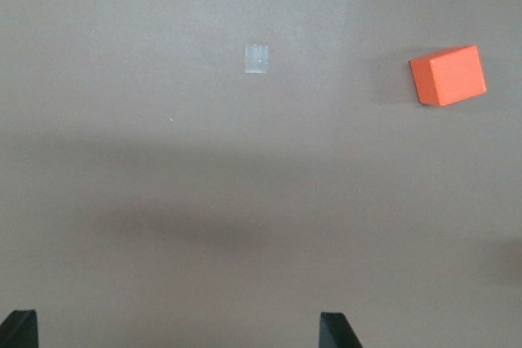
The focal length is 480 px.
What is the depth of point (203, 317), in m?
0.555
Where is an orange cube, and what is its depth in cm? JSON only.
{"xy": [448, 75], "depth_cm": 47.2}
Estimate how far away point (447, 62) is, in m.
0.470
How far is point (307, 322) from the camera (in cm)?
55.8
